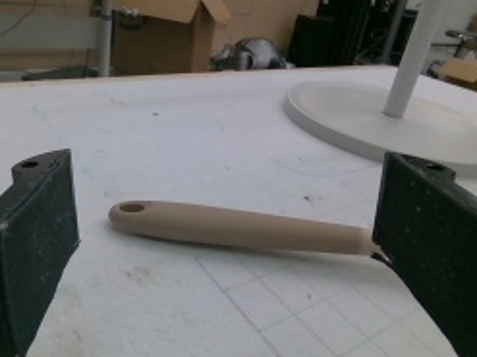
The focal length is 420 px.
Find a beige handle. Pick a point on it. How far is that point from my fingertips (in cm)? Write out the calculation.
Where the fingertips would meet: at (221, 183), depth: about 11.4 cm
Beige handle: at (172, 220), depth: about 20.8 cm
Forward = object depth - fingertip depth = 20.8 - 11.4 = 9.4 cm
Right of the fingertips: about -1.6 cm
Down from the fingertips: about 2.5 cm
Straight-line distance = sqrt(forward^2 + right^2 + down^2) = sqrt(9.4^2 + (-1.6)^2 + 2.5^2) = 9.9 cm
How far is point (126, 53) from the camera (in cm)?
254.4
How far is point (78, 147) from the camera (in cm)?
29.3
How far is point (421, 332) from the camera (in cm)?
17.8
